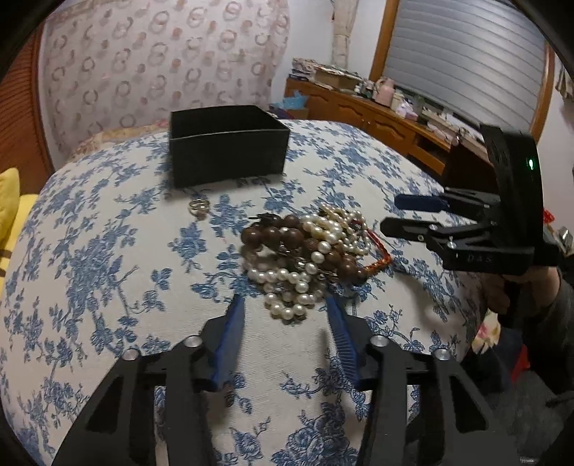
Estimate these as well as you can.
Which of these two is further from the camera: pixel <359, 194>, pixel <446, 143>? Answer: Pixel <446, 143>.
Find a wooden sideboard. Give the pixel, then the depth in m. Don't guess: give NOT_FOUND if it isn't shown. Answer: <377, 115>, 1.24 metres
